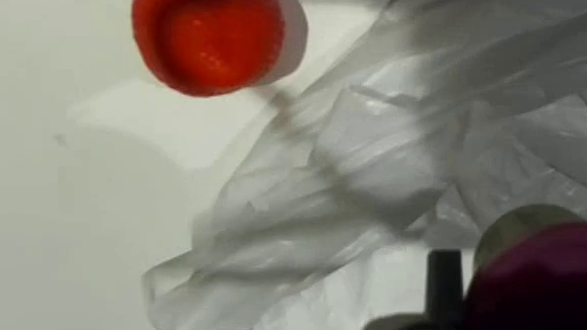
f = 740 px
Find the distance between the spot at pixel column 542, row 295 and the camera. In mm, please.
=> approx. 137 millimeters
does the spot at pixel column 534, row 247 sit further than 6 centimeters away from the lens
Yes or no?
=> yes
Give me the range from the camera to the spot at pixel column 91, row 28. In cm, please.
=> approx. 27 centimeters
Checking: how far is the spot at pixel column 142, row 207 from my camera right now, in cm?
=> approx. 30 centimeters
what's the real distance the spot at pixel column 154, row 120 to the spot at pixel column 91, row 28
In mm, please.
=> approx. 37 millimeters
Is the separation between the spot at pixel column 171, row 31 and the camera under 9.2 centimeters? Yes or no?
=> no
